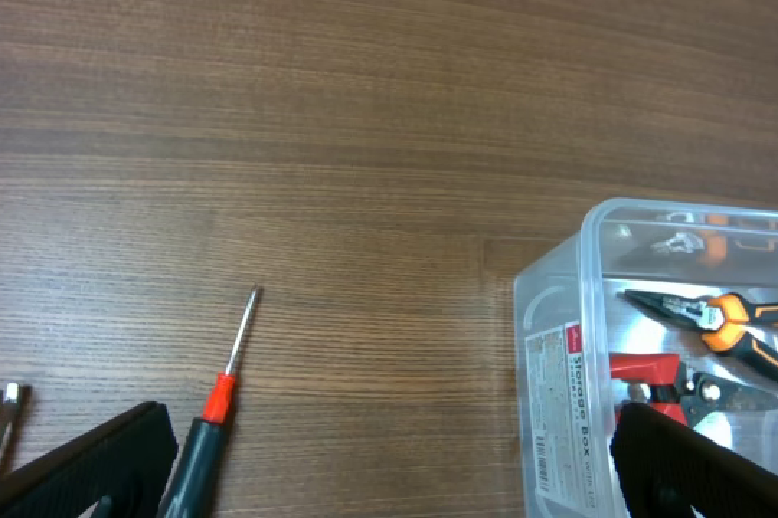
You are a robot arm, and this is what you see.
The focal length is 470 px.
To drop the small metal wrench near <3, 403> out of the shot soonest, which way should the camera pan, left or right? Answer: Right.
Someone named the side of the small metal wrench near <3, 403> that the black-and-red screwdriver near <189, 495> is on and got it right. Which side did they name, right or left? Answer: Right.
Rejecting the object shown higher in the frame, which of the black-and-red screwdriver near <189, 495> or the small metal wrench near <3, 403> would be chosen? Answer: The black-and-red screwdriver.
